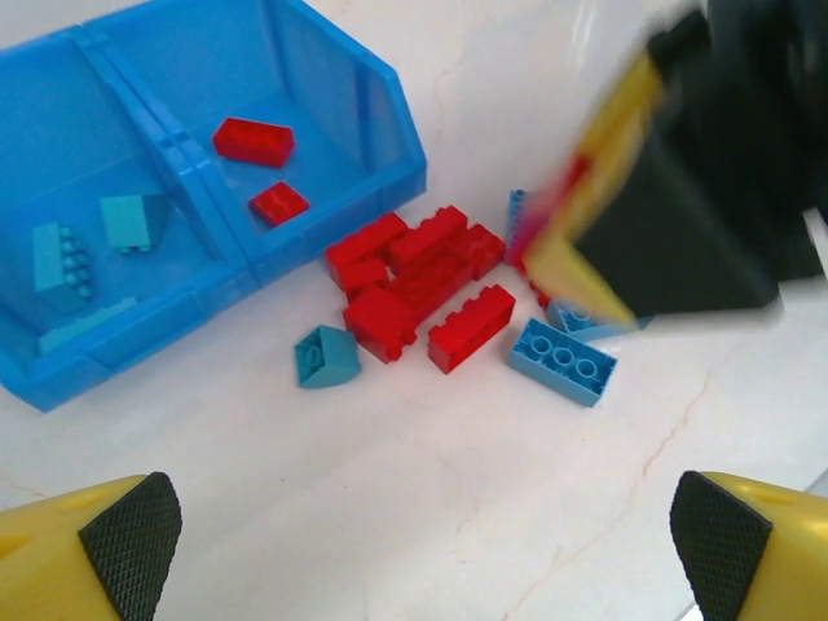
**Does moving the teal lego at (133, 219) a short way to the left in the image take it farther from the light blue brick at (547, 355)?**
yes

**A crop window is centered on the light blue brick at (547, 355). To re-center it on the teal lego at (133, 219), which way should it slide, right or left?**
left

